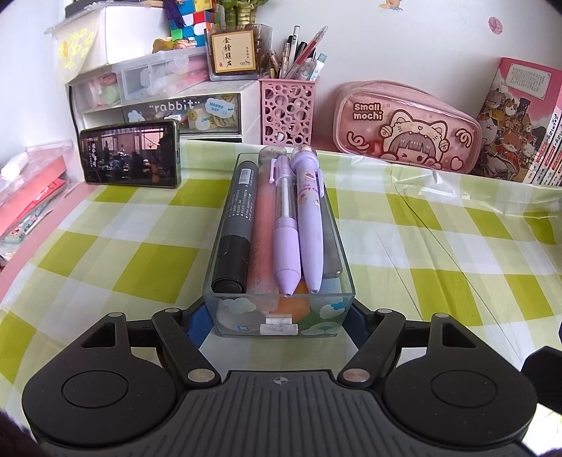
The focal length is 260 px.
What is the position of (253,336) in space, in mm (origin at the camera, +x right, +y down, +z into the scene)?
(-16, 57, 143)

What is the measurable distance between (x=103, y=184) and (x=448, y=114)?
0.451 m

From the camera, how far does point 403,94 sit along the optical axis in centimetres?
25.7

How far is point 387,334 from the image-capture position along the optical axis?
79 millimetres

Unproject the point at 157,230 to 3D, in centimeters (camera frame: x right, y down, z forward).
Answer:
(-10.8, -0.6, 21.3)

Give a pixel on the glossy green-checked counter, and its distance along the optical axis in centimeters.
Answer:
[438,253], 19.8 centimeters

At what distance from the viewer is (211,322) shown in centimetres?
12.5

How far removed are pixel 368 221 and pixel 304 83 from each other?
0.191 metres

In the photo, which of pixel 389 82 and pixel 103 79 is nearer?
pixel 103 79

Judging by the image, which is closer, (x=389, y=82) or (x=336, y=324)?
(x=336, y=324)

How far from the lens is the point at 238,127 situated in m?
0.246

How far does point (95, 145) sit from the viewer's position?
0.828ft

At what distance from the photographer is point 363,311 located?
0.110 meters

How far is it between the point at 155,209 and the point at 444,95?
0.435 meters

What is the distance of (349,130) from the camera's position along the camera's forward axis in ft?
0.982

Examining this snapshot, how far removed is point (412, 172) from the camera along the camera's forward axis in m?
0.274

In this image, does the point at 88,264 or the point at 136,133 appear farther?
the point at 136,133

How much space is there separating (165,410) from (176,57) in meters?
0.287
